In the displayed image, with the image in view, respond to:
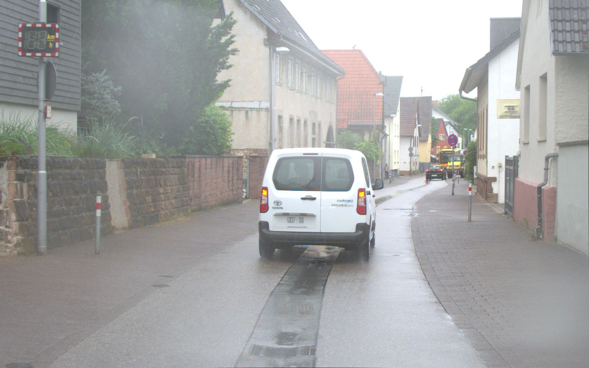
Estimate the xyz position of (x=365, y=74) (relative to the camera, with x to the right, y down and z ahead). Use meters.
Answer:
(5.47, -7.87, 79.05)

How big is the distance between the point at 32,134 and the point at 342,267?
5550mm

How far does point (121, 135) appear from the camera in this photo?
22284 millimetres

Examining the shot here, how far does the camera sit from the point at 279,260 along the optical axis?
1667cm

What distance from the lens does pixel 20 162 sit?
15.5 m

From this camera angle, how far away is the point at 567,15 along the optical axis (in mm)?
19860

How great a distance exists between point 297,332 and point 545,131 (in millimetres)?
9537

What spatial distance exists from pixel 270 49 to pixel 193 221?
22401mm

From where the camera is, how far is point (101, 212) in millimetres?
15894

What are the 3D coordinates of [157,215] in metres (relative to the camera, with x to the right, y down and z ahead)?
(-2.93, 0.75, 22.82)

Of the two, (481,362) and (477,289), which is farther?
(477,289)

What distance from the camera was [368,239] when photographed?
628 inches

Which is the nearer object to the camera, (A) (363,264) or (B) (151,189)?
(A) (363,264)

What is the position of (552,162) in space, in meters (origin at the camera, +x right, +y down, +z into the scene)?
(5.29, -0.37, 21.33)

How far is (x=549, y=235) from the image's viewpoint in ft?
65.5

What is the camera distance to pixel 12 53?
15.1m

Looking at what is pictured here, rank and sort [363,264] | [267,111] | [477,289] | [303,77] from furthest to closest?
1. [303,77]
2. [267,111]
3. [363,264]
4. [477,289]

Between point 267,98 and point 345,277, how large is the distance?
31627mm

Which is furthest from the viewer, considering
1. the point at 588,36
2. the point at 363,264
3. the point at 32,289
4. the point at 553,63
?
the point at 553,63

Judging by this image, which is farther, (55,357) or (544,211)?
(544,211)

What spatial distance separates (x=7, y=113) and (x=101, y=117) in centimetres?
489

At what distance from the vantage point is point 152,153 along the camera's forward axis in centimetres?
2462

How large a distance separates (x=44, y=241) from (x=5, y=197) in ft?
2.91
